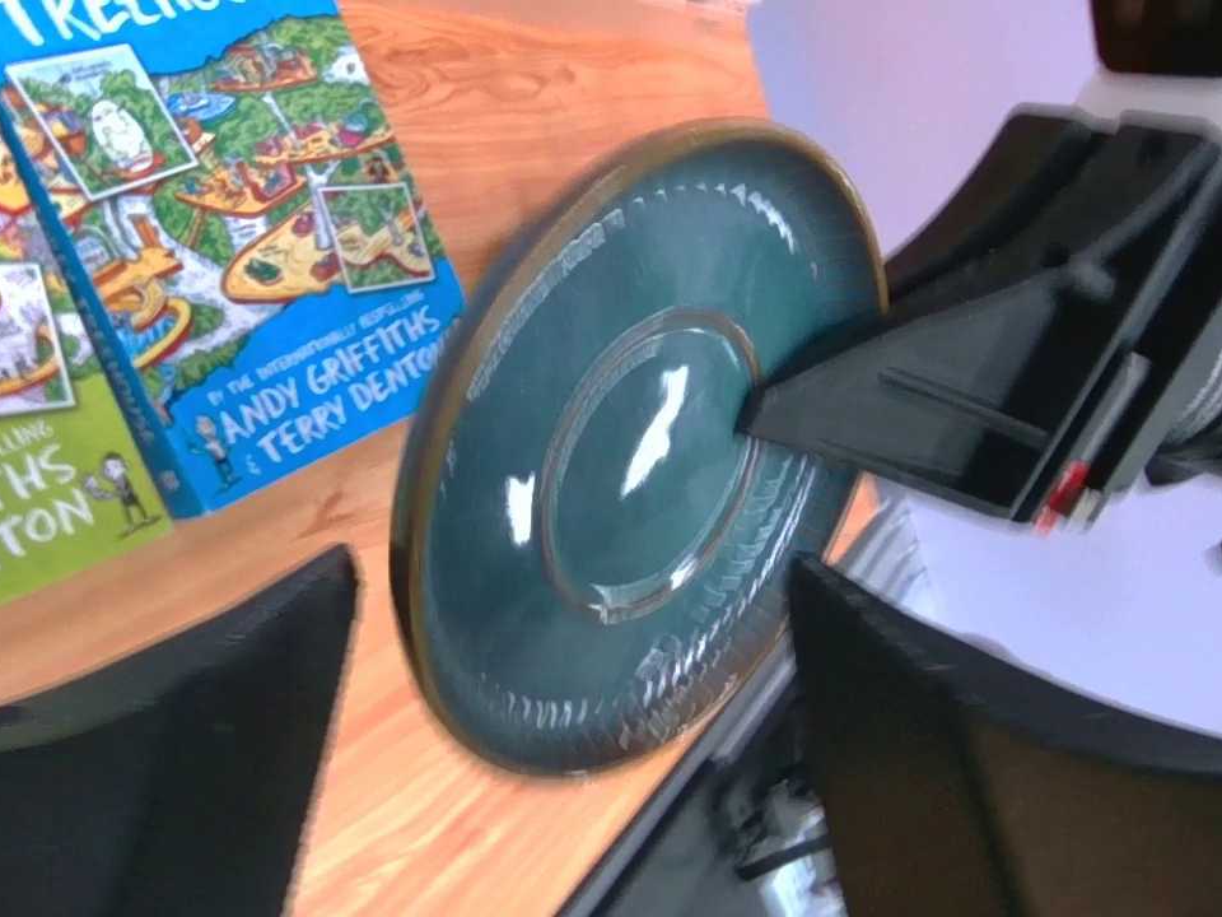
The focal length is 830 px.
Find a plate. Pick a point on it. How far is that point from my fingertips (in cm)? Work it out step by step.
Where the fingertips would meet: pixel (568, 571), depth ≈ 14.9 cm
Plate: pixel (628, 441), depth ≈ 16.7 cm
Ahead = object depth - fingertip depth = 16.7 - 14.9 = 1.8 cm
Right of the fingertips ≈ 1.2 cm
Down from the fingertips ≈ -2.4 cm
Total distance = sqrt(ahead^2 + right^2 + down^2) = sqrt(1.8^2 + 1.2^2 + (-2.4)^2) = 3.2 cm
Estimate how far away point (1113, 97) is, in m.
0.224
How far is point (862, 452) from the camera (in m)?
0.204
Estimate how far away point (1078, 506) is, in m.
0.206
